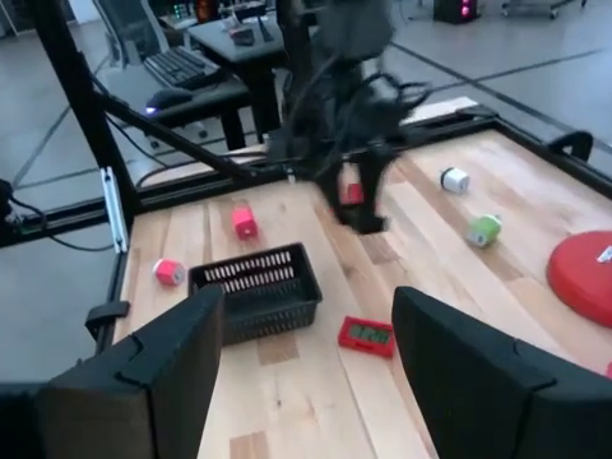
Input: What distance is pixel (242, 344) from the camera at?
Output: About 19.4 inches.
Input: What distance is pixel (282, 339) from the camera at?
Output: About 19.4 inches.
Input: What distance is pixel (487, 365) from the camera at?
Output: About 2.7 inches.
